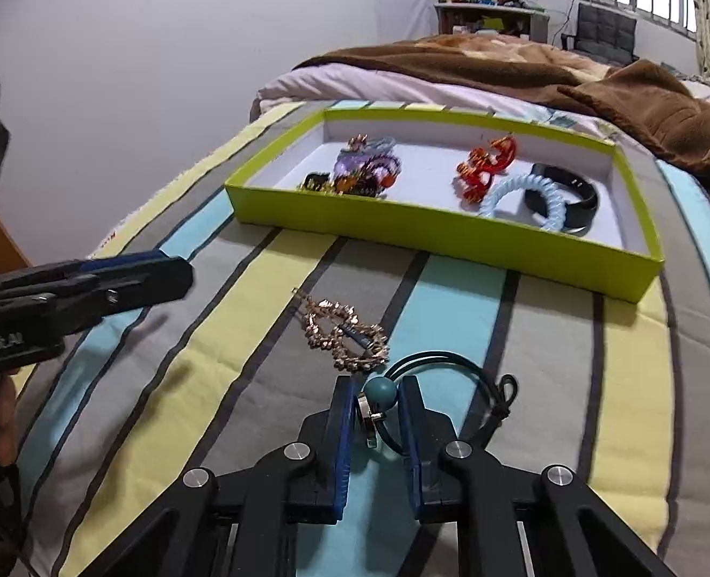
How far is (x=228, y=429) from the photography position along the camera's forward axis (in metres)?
0.13

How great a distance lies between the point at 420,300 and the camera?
163mm

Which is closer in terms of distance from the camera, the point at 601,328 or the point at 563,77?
the point at 601,328

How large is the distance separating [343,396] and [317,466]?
3.2 cm

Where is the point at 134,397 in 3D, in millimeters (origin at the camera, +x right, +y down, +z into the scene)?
(-125, 59, 149)

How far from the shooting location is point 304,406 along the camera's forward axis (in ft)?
0.44

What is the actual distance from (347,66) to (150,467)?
0.76m

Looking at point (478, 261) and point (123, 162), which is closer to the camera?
point (478, 261)

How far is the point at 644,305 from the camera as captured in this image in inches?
5.20

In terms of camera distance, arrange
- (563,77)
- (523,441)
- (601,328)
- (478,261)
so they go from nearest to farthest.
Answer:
(523,441) → (601,328) → (478,261) → (563,77)

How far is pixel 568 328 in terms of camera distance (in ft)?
0.44

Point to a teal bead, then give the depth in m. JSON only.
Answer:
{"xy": [380, 391], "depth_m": 0.114}

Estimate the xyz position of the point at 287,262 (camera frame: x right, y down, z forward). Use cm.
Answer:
(-4.1, -1.6, 19.8)

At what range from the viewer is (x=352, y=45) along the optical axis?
4.767ft

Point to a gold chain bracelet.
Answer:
(346, 334)

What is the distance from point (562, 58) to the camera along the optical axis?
723 mm

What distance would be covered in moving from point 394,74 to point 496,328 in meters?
0.61

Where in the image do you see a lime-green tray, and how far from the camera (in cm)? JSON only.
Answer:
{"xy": [446, 235], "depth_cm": 16.7}

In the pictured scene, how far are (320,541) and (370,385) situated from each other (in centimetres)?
6.4

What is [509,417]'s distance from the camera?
0.12 meters
